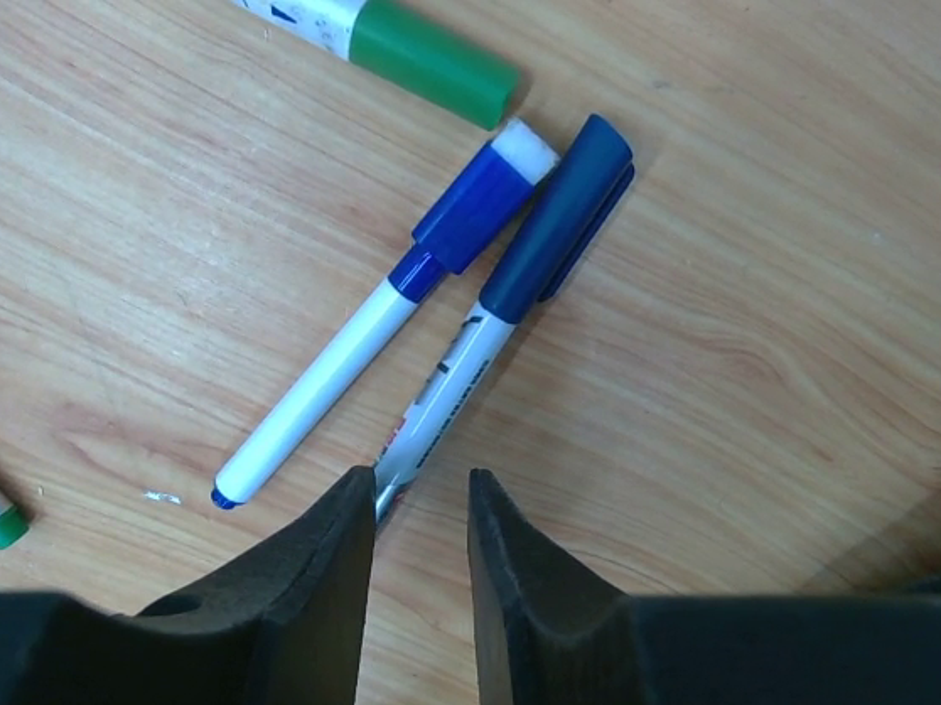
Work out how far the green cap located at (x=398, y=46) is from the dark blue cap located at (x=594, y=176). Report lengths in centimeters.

Approx. 4 cm.

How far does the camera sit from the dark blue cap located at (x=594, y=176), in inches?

Approx. 5 in.

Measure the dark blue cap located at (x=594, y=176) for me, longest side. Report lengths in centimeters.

Approx. 4 cm.

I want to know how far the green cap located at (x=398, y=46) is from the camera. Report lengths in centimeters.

Approx. 12 cm.

